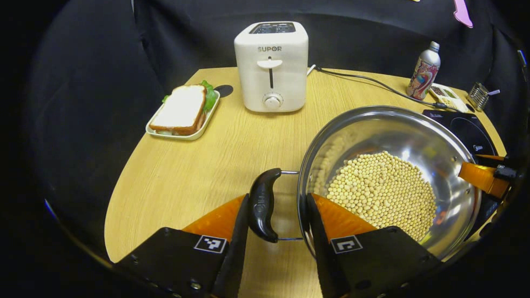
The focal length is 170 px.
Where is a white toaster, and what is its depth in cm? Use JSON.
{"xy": [272, 44], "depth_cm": 22.1}
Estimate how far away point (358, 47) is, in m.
0.537
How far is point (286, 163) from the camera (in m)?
0.245
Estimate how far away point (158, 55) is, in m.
0.486
